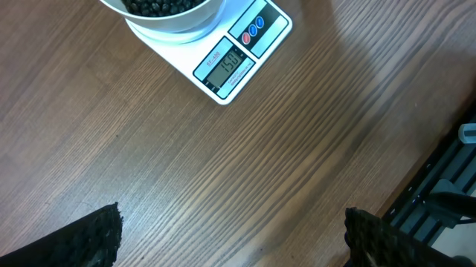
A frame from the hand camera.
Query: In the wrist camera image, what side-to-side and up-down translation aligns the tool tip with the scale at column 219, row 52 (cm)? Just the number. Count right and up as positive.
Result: (-2.6, +3.0)
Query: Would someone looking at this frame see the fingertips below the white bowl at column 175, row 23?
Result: yes
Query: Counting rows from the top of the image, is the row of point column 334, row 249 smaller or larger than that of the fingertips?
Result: larger
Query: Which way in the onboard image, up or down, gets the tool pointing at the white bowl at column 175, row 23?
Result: up
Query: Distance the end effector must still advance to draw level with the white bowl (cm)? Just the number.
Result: 20.9
